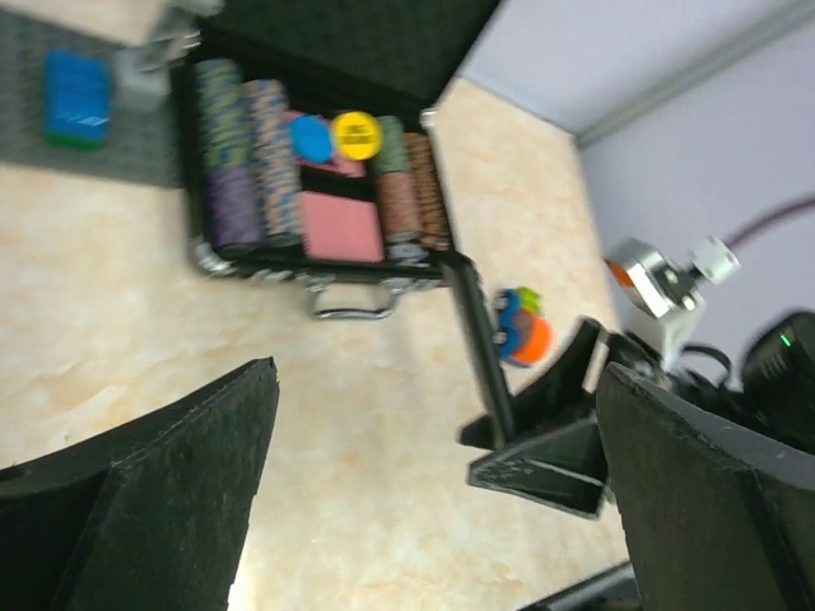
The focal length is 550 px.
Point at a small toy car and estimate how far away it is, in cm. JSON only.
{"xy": [522, 336], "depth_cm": 66.4}
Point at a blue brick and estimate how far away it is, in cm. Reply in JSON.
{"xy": [75, 75], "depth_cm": 38.5}
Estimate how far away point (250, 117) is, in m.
0.489
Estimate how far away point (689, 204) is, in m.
0.915
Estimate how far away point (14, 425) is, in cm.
34.3
